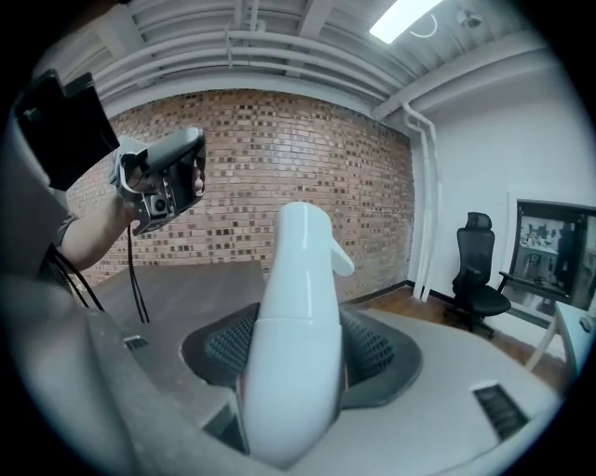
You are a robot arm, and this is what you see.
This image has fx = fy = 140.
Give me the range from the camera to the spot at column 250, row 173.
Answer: 109.0cm
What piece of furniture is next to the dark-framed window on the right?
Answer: A black office chair is next to the dark-framed window.
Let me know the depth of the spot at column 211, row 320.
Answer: 41.2cm
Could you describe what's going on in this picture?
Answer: A fisheye view shows a room with a brick wall, a white wall and exposed white pipes along the ceiling. A smooth white object with a small lever-like part stands up in the middle of a grey surface, and on the left a person's hand is holding a handheld device with cables hanging near it. An office chair sits off to the right.
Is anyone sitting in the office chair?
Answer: No, the office chair is empty.
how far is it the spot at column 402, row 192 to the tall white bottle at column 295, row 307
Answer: 221.2cm
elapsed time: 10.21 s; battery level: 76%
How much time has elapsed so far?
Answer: The elapsed time is 10.21 s.
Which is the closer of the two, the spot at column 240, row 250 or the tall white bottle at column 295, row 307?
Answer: the tall white bottle at column 295, row 307
